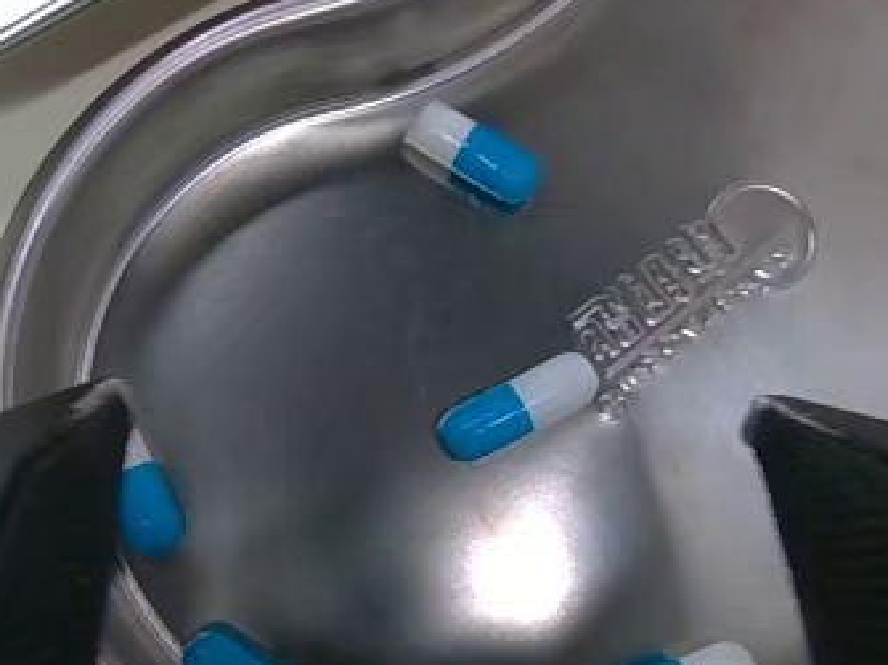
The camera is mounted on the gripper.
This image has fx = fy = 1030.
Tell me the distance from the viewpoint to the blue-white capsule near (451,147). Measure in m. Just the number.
0.138
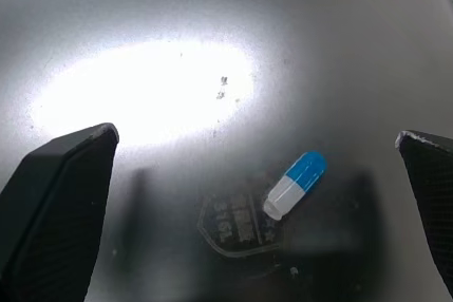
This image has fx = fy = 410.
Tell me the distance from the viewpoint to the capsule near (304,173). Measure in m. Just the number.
0.113
